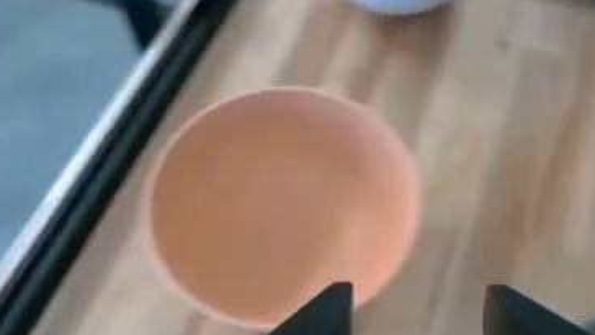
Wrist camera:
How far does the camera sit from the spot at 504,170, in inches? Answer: 15.1 inches.
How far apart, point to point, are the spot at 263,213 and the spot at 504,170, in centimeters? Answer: 18.0 centimeters.
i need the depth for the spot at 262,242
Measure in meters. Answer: 0.351 meters.
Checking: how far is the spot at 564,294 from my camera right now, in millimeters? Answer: 327 millimeters.
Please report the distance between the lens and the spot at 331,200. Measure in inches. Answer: 14.5 inches.
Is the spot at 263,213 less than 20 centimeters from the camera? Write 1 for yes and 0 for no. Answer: 0
